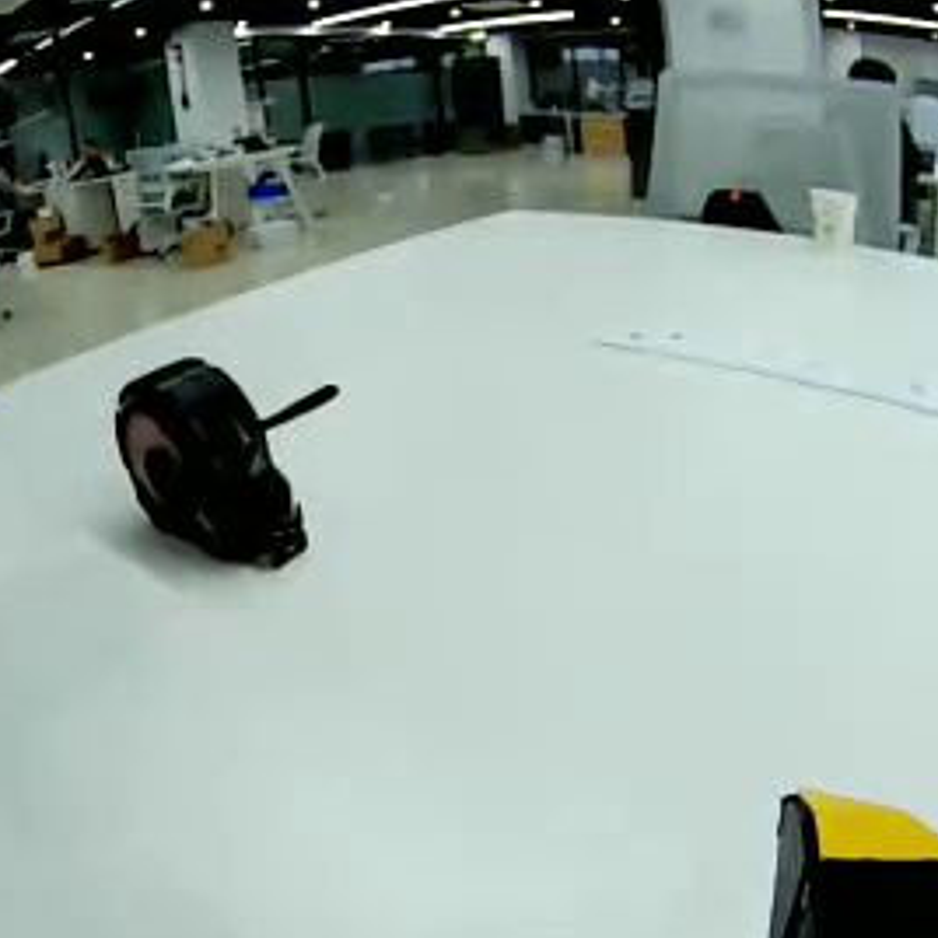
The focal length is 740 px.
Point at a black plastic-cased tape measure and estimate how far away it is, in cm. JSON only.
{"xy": [190, 435], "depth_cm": 32.5}
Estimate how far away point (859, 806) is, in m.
0.08
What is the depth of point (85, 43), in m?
5.39
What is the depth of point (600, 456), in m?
0.39
